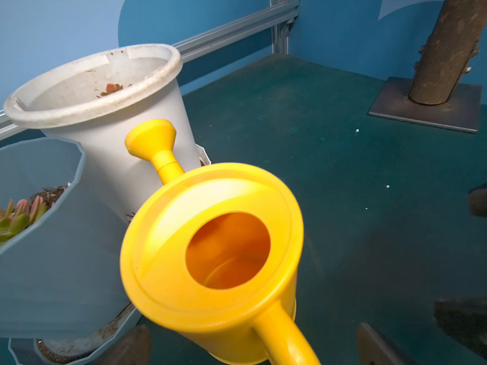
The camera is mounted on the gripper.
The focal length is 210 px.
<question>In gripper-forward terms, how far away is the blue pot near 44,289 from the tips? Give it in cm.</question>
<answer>About 3.3 centimetres</answer>
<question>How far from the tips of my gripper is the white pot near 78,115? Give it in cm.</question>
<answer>About 19.1 centimetres</answer>
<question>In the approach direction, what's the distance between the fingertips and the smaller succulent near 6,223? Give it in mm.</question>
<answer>About 68 millimetres</answer>
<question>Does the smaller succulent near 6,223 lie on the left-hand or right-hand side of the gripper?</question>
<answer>Left</answer>
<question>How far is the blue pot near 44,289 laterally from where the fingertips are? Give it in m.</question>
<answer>Left by 0.128 metres</answer>
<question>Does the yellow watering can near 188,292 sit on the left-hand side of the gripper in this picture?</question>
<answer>Yes</answer>
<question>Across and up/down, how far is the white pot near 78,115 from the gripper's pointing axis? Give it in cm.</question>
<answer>Left by 13.5 centimetres / up by 7.2 centimetres</answer>
